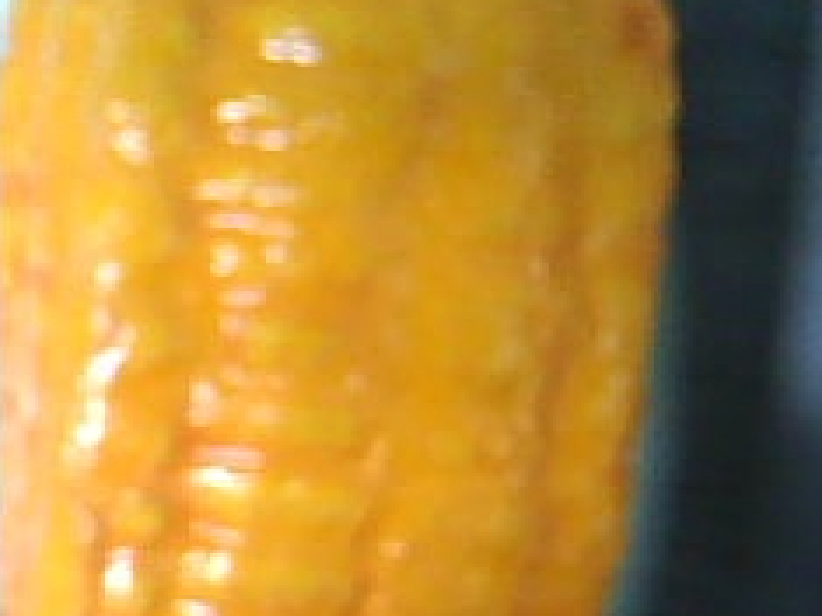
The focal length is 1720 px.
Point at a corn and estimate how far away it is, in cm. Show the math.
Location: (337, 92)
Endpoints: (1, 467), (627, 487)
Apparent size = √((627 − 1)² + (487 − 467)²) = 626 px
True size ≈ 3.8 cm
Distance = focal length × true size ÷ apparent size = 1720 × 3.8 ÷ 626 = 10.4 cm
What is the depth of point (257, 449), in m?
0.10
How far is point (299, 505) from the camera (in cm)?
9.7
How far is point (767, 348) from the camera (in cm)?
17.1
